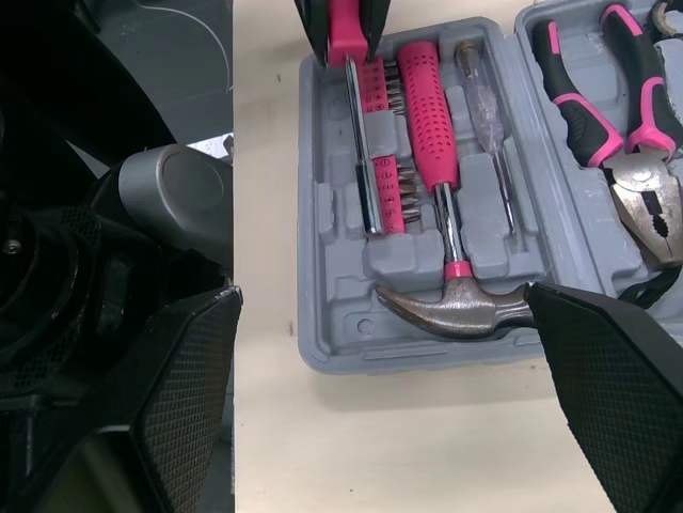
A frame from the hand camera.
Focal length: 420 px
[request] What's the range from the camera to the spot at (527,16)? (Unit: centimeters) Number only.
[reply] 23.7
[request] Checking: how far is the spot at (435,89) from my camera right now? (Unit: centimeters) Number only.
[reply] 23.2
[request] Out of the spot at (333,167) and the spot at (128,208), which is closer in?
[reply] spot at (333,167)
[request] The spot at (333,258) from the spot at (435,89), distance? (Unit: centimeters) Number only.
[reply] 11.2
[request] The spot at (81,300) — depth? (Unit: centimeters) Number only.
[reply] 25.7
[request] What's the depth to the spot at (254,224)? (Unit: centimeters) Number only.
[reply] 24.7
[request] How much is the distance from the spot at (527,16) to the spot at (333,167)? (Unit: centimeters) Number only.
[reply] 14.1
